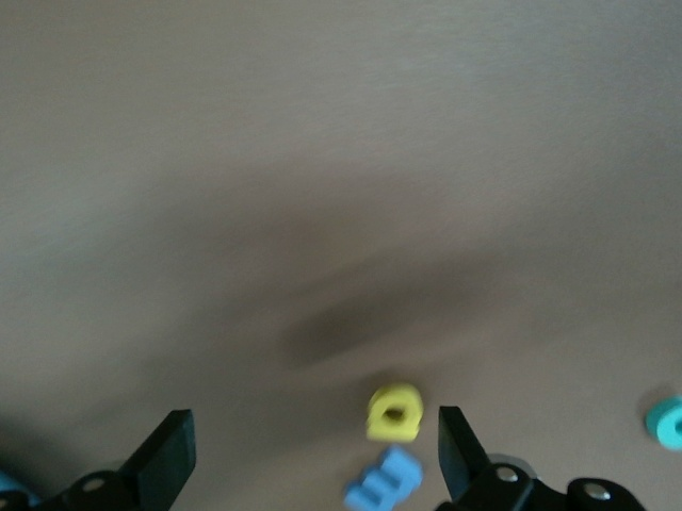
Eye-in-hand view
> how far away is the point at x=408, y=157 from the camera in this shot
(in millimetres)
around 168mm
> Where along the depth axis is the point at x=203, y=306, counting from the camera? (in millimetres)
around 183mm
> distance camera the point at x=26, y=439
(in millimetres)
around 199mm
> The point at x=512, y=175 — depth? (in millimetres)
around 172mm
